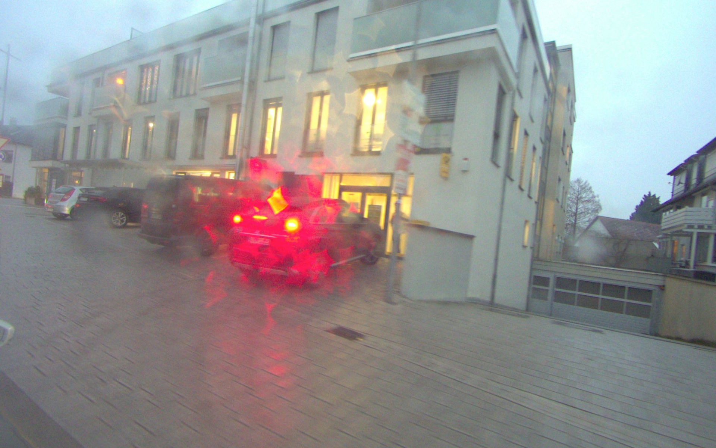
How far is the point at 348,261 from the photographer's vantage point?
26.4 ft

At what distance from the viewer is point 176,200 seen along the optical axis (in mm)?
8816

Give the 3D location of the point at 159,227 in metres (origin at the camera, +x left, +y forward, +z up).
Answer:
(4.92, 9.05, 0.15)

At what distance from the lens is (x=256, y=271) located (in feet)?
21.7

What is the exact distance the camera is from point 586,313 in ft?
64.0

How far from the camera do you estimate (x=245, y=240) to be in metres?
6.74

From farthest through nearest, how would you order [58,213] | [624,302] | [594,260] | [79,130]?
[79,130]
[594,260]
[624,302]
[58,213]

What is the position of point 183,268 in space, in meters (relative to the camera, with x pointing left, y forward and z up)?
(3.82, 7.99, -0.72)

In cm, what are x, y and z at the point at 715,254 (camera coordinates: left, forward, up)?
(-1979, 2049, -110)

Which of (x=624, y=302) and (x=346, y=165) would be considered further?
(x=624, y=302)

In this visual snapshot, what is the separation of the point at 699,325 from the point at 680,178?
2233 centimetres

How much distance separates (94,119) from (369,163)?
22590mm

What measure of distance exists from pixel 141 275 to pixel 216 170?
37.4 ft

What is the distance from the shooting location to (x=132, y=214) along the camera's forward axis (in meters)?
14.3

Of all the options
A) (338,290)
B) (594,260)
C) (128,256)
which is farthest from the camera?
(594,260)

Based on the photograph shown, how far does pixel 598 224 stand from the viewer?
6189 centimetres

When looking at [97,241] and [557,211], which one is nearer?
[97,241]

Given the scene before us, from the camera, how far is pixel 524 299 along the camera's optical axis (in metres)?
19.6

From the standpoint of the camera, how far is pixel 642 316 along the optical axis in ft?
70.7

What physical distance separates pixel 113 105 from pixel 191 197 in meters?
18.5

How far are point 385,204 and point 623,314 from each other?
14575mm

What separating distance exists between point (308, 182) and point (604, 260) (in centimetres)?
2026

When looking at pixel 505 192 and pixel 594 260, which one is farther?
pixel 594 260
